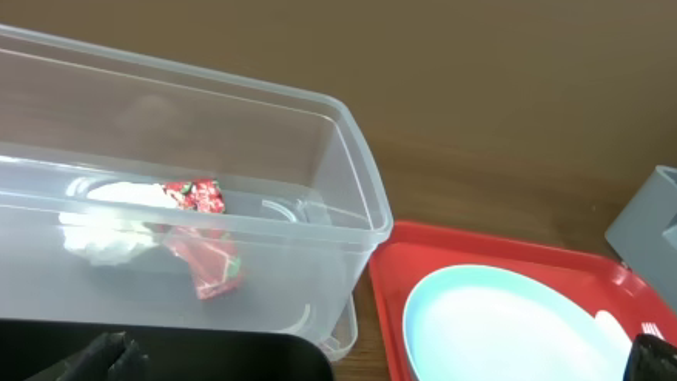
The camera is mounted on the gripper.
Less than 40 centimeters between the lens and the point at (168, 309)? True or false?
true
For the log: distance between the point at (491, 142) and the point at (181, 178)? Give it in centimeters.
roughly 41.8 centimeters
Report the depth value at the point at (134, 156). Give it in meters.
roughly 0.410 meters
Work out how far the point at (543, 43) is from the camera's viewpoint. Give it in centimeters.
roughly 59.7 centimeters
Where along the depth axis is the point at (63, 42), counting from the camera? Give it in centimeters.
roughly 35.6 centimeters
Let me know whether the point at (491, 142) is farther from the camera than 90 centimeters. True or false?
false
